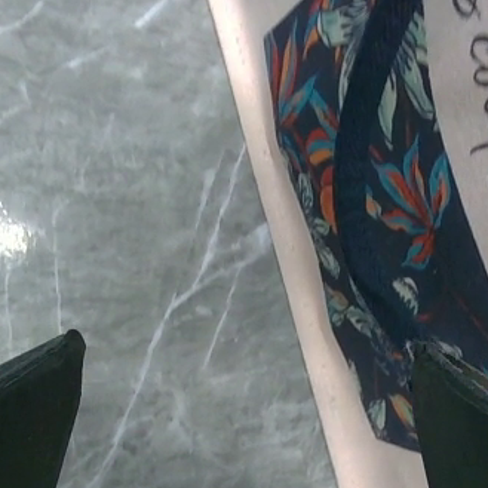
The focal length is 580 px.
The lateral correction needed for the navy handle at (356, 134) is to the right.
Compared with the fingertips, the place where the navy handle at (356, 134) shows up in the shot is higher.
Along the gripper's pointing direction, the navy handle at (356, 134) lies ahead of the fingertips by 8cm.
